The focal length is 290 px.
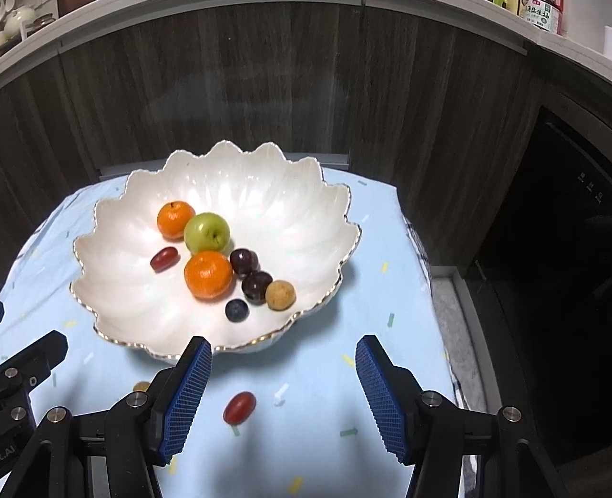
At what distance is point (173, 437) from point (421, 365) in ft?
0.730

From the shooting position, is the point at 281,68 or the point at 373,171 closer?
the point at 281,68

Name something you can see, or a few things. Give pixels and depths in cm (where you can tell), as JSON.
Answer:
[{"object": "dark appliance", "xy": [588, 246]}, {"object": "white scalloped bowl", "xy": [303, 202], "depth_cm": 33.6}, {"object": "tan longan", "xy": [142, 386]}, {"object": "red grape", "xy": [239, 407], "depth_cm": 19.7}]

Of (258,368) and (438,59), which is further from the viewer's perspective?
(438,59)

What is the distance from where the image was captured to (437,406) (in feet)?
0.229

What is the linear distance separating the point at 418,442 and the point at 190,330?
0.752 ft

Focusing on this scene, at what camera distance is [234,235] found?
33.9cm

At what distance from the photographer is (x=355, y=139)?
22.17 inches

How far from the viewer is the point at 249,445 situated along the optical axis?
185 mm

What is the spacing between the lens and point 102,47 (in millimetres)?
361

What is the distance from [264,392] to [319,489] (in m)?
0.093

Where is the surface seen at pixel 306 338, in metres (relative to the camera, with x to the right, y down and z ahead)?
(0.001, 0.079, 0.254)

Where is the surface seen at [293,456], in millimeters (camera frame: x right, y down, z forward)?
(-6, 155, 181)

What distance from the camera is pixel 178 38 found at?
388 mm

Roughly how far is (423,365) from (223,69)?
1.762 ft

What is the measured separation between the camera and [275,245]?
1.082 ft

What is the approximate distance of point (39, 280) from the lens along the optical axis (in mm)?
270

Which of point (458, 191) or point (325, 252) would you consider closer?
point (325, 252)
